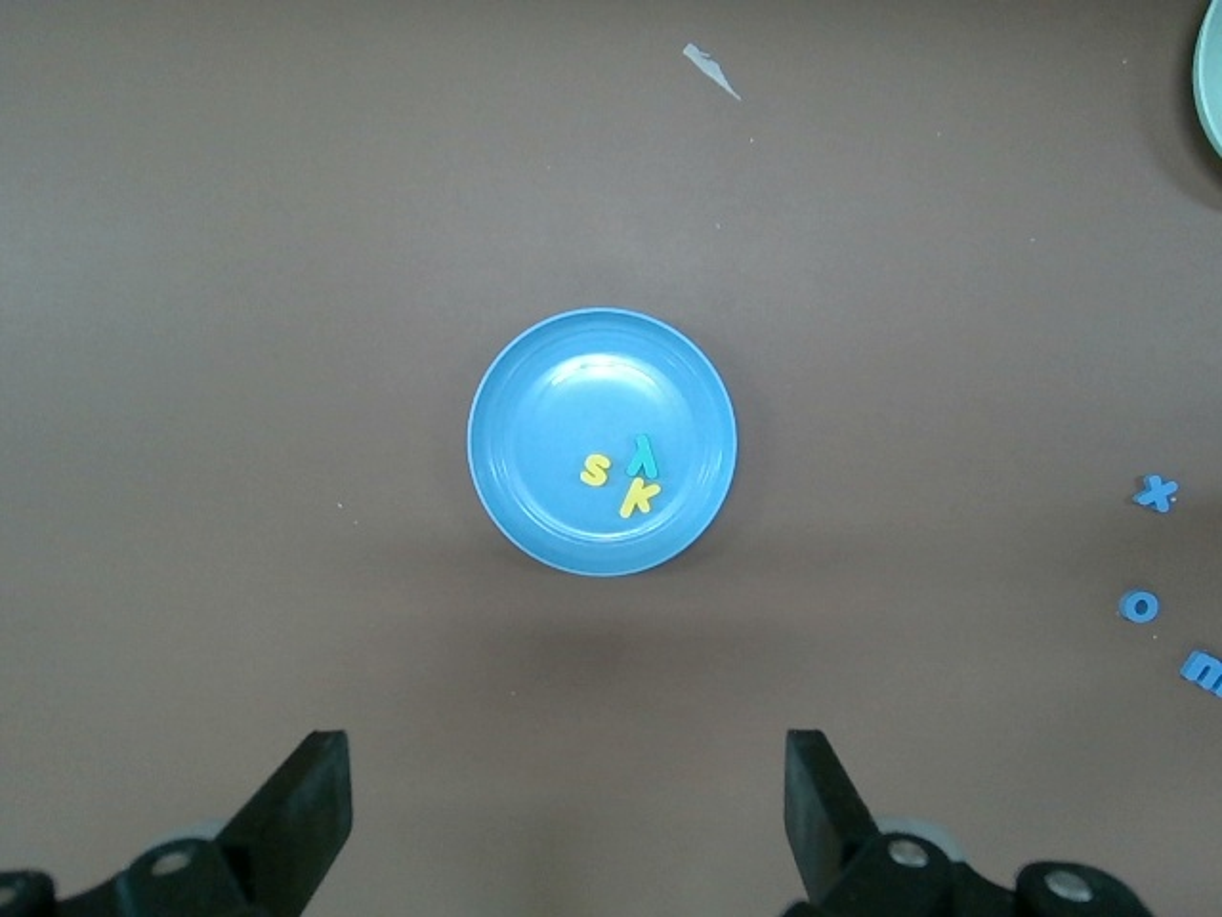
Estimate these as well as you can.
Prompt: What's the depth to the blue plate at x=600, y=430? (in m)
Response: around 0.559 m

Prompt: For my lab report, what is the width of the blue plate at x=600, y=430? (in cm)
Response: around 19.6 cm

